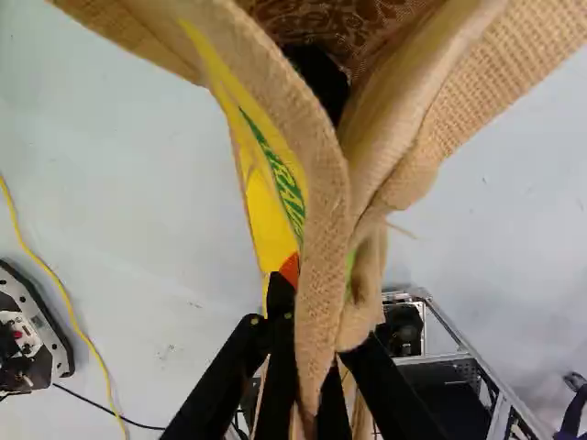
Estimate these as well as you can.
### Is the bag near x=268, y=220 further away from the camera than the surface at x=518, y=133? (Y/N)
N.

